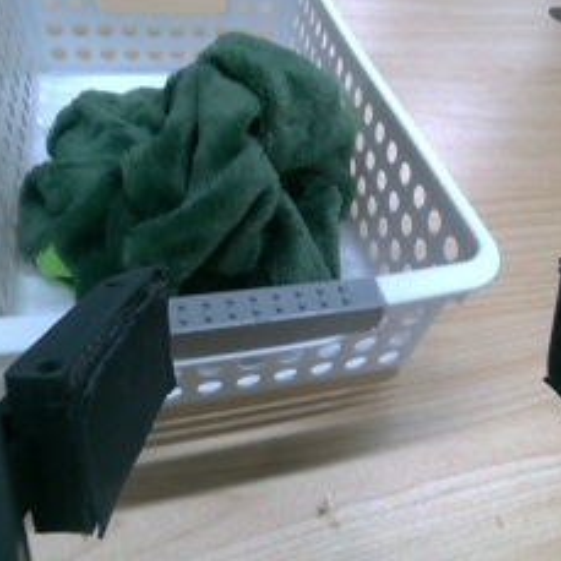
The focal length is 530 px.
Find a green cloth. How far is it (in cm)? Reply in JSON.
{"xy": [192, 184], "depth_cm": 18.2}
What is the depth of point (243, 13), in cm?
33.0
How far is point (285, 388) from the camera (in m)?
0.21
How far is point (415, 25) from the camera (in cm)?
45.8
